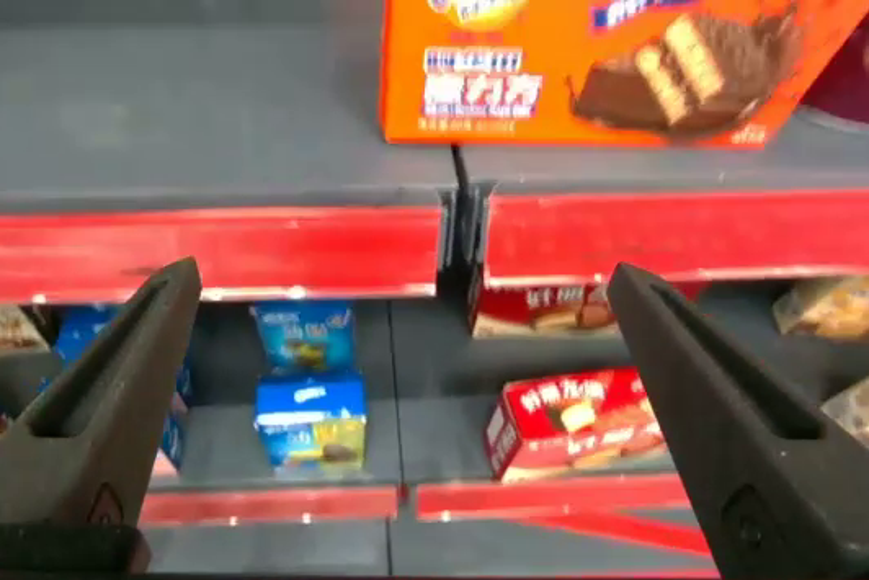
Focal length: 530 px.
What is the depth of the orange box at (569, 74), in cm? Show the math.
Actual span ≈ 17.2 cm
Endpoints: (383, 74), (817, 74)
Span in the image = 817 − 383 = 434 px
Distance = focal length × actual span ÷ span in the image = 530 × 17.2 ÷ 434 = 21.0 cm
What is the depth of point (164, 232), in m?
0.222
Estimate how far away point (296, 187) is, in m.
0.222
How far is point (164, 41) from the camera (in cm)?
29.8
